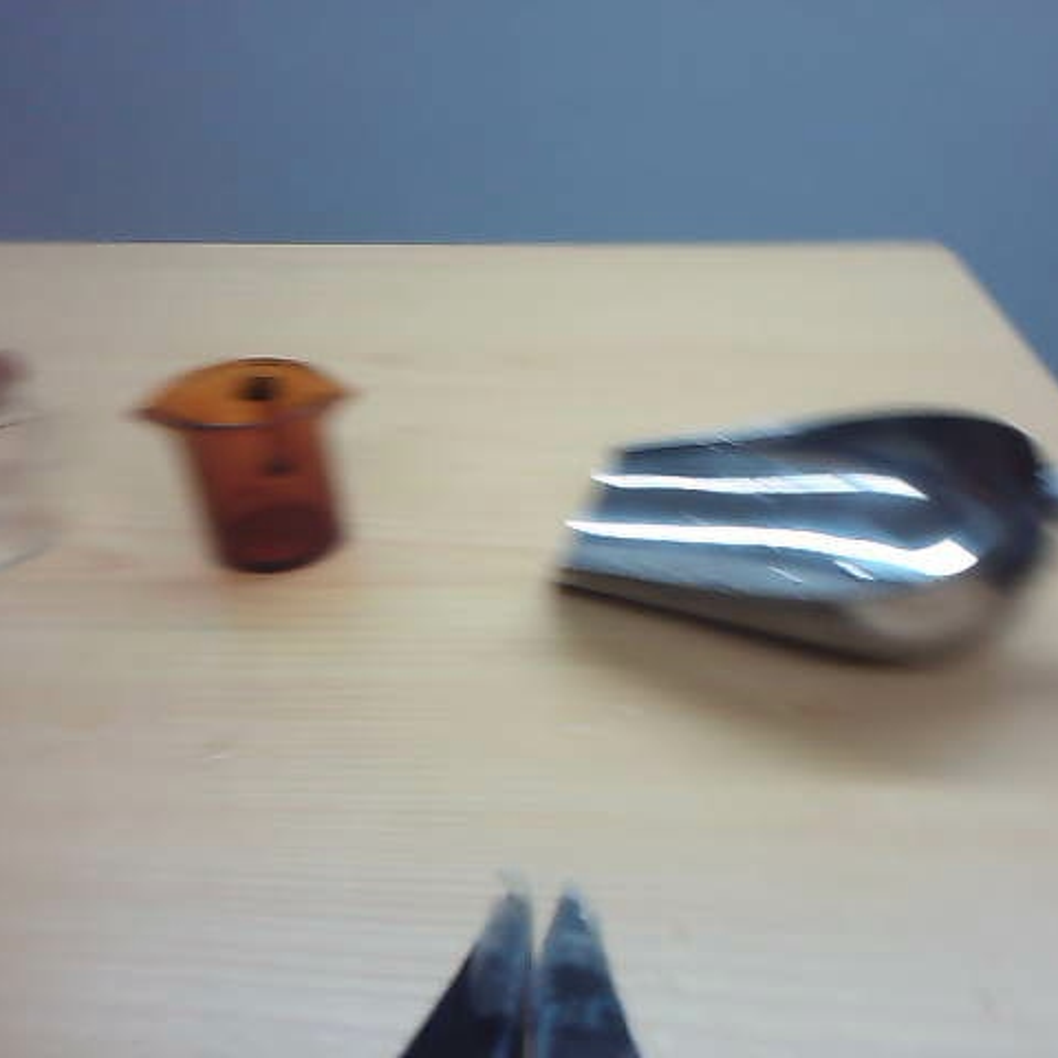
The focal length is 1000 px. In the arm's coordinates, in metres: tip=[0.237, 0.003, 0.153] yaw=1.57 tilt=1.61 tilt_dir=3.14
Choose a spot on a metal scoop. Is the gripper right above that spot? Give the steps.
Metal scoop: at (878, 534)
Where the gripper would land: below the picture
Offset right in the picture: about 0.090 m
Offset up in the picture: about 0.247 m
Picture right, in the arm's axes = (cos(yaw), sin(yaw)) = (cos(1.57), sin(1.57)) = (0.001, 1.000)
Picture up, in the arm's axes = (-sin(yaw), cos(yaw)) = (-1.000, 0.001)
Move = offset right * picture right + offset up * picture up = 0.090 * (0.001, 1.000) + 0.247 * (-1.000, 0.001) = (-0.247, 0.090) m
Target = tip + move = (0.237, 0.003) + (-0.247, 0.090) = (-0.010, 0.093) m
Length of the move = sqrt((-0.247)^2 + 0.090^2) = 0.263 m
Lined up (within 0.02 m)? 0.263 >= 0.02, so no
